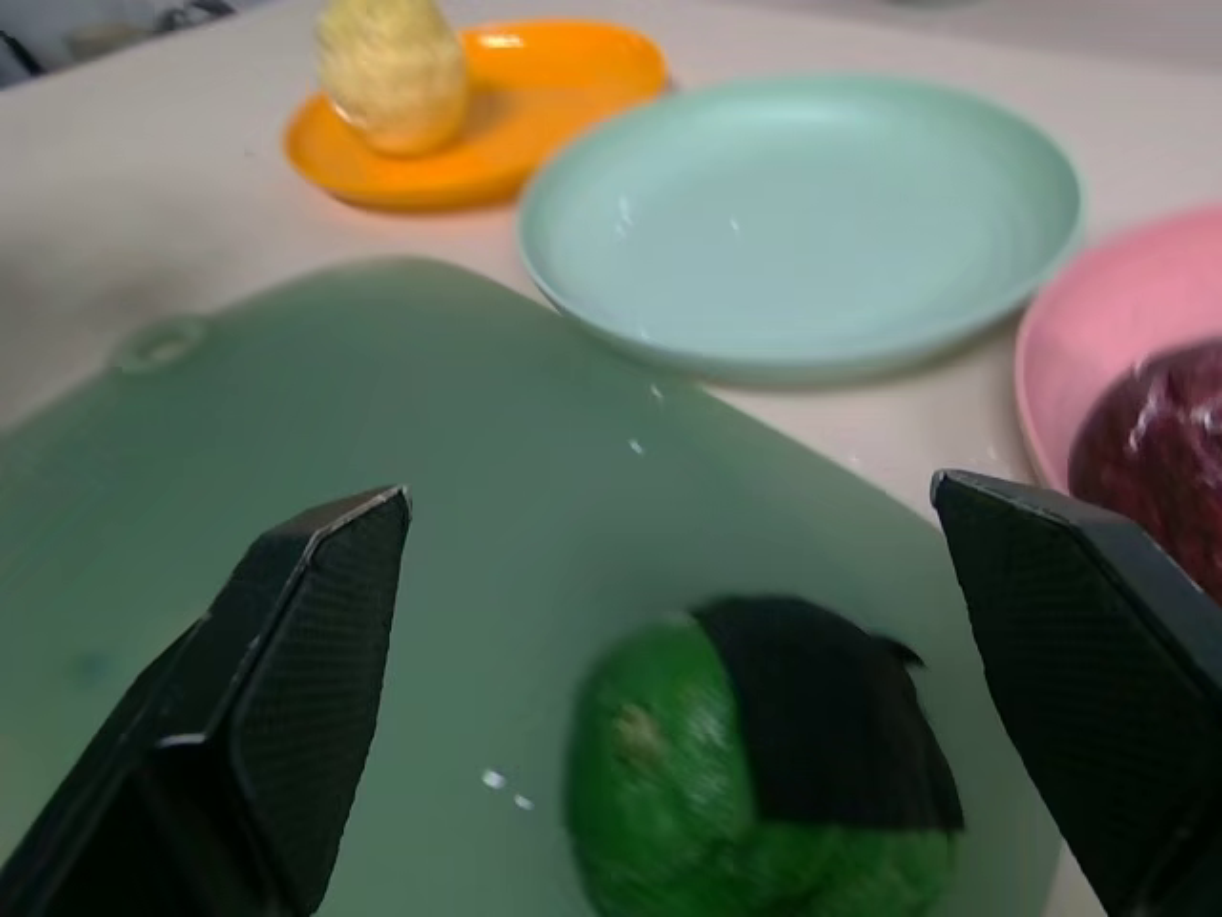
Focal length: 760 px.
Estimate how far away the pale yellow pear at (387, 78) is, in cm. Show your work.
Real size: about 6.8 cm
Edge pixels: (321, 78), (466, 78)
Apparent size = 466 - 321 = 145 px
Distance = focal length * real size / apparent size = 760 * 6.8 / 145 = 35.6 cm
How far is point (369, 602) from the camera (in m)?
0.083
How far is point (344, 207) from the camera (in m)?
0.364
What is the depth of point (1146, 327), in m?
0.215
